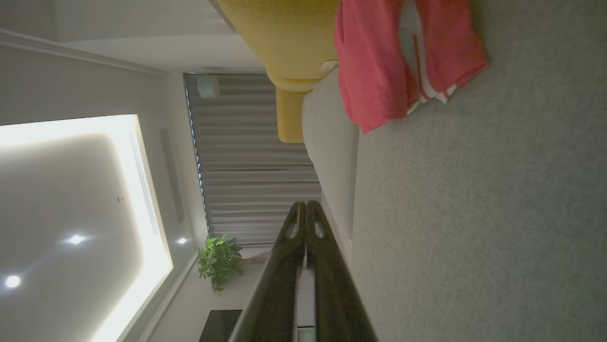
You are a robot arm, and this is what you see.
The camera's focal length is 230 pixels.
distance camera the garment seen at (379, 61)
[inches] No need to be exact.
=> 6 inches.
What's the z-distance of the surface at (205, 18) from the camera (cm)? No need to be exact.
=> 156 centimetres, roughly.
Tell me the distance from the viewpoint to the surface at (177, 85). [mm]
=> Its depth is about 3427 millimetres.
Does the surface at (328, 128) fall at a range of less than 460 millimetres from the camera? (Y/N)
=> N
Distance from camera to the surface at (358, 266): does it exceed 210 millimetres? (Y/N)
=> Y
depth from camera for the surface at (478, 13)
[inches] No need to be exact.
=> About 5 inches.
